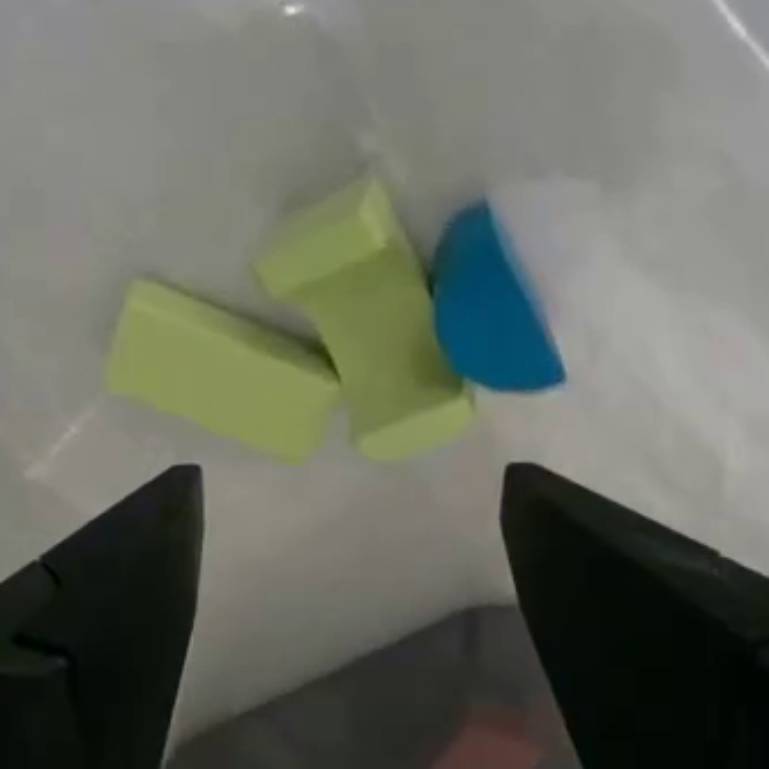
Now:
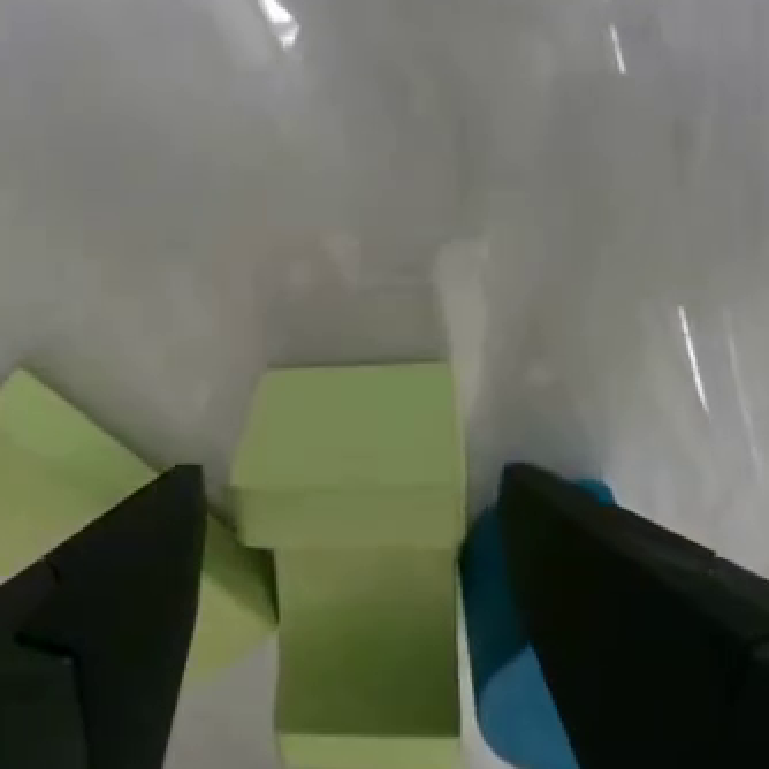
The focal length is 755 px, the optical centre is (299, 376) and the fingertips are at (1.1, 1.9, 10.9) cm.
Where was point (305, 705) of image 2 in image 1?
[366, 413]
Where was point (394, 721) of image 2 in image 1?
[421, 400]
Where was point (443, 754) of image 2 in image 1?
[459, 405]
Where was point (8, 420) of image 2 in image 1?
[144, 304]
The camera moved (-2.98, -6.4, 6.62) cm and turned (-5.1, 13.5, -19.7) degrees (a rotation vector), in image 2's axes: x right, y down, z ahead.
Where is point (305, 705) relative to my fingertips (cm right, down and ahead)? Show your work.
In image 1: (366, 413)
Lens distortion: small
Without the rotation = (366, 413) rotated by (5.1, -13.5, 19.7) degrees = (186, 337)
Shift in y = 337 - 705 = -368 px
Pixels from centre = 337 - 376 = -39 px
Depth = (focal length · move down - pixels from centre · move ahead) / shift = (755 · (-6.4) - (-39) · 6.62) / (-368) = (-4832 - (-258.18)) / (-368) = -4573.82 / (-368) = 12.4 cm
Right of the camera = (x - centre x) · depth / focal length = (305 - 299) · 12.4 / 755 = 0.1 cm
Down from the camera = (y - centre y) · depth / focal length = (705 - 376) · 12.4 / 755 = 5.4 cm
From the fingertips = (right, down, depth) - fingertips = (0.1, 5.4, 12.4) - (1.1, 1.9, 10.9) = (-1.0, 3.5, 1.5) cm
Between the fingers? no
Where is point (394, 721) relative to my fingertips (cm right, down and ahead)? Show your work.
In image 1: (421, 400)
Lens distortion: small
Without the rotation = (421, 400) rotated by (5.1, -13.5, 19.7) degrees = (242, 343)
Shift in y = 343 - 721 = -378 px
Pixels from centre = 343 - 376 = -33 px
Depth = (focal length · move down - pixels from centre · move ahead) / shift = (755 · (-6.4) - (-33) · 6.62) / (-378) = (-4832 - (-218.46)) / (-378) = -4613.54 / (-378) = 12.2 cm
Right of the camera = (x - centre x) · depth / focal length = (394 - 299) · 12.2 / 755 = 1.5 cm
Down from the camera = (y - centre y) · depth / focal length = (721 - 376) · 12.2 / 755 = 5.6 cm
From the fingertips = (right, down, depth) - fingertips = (1.5, 5.6, 12.2) - (1.1, 1.9, 10.9) = (0.4, 3.7, 1.3) cm
Between the fingers? no
